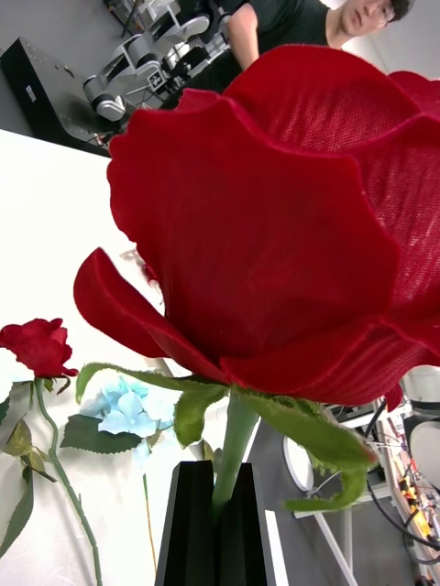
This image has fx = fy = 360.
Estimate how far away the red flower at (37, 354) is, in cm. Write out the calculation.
Actual size ≈ 6.0 cm
Endpoints: (36, 319), (39, 376)
Size in pixels = √((39 - 36)² + (376 - 319)²) = 57 px
Distance from the camera = focal length · actual size / size in pixels = 360 · 6.0 / 57 = 37.9 cm
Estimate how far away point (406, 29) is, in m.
3.612
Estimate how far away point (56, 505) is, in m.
0.364
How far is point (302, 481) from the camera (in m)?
2.652
